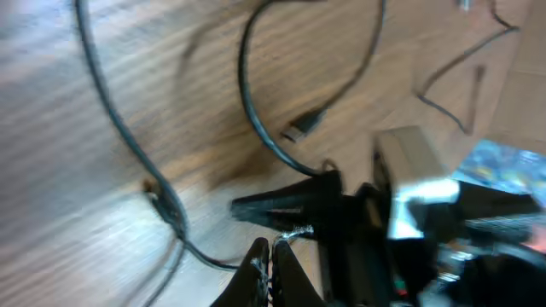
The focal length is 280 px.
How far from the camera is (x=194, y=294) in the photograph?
0.24m

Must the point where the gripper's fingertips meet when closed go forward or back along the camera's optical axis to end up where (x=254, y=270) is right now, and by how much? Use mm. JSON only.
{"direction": "back", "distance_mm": 26}

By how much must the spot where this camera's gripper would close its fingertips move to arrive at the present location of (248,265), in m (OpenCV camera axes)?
(-0.006, -0.005, -0.024)

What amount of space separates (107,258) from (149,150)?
2.91 inches

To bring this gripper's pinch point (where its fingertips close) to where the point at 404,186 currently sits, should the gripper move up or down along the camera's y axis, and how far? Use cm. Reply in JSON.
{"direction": "up", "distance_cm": 2.0}

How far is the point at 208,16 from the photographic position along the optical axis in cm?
15.9

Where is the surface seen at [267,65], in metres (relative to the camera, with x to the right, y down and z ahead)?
(-0.005, -0.064, 0.199)

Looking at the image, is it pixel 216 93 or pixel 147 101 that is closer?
pixel 147 101

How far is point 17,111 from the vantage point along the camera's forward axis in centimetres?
11.9

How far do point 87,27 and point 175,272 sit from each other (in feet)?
0.56

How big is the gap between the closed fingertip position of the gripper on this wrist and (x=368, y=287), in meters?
0.08

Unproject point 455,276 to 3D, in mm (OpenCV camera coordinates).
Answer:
(104, 70, 158)

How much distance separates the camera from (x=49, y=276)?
6.00 inches

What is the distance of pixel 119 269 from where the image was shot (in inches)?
7.05

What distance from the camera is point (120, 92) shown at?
0.468 ft

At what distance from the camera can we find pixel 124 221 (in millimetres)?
170

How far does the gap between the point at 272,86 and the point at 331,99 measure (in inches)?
3.07

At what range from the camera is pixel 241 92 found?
19.2 centimetres

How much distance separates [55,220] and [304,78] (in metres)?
0.19

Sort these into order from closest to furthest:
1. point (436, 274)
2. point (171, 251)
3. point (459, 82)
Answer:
point (436, 274)
point (171, 251)
point (459, 82)

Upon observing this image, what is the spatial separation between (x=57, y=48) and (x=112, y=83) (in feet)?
0.08

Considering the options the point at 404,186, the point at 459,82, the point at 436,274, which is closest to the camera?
the point at 404,186

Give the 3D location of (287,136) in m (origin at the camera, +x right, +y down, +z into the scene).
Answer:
(0.012, -0.016, 0.242)

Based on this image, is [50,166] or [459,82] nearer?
[50,166]

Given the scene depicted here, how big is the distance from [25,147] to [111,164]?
37mm

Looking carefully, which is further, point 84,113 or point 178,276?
point 178,276

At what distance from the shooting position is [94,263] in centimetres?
16.6
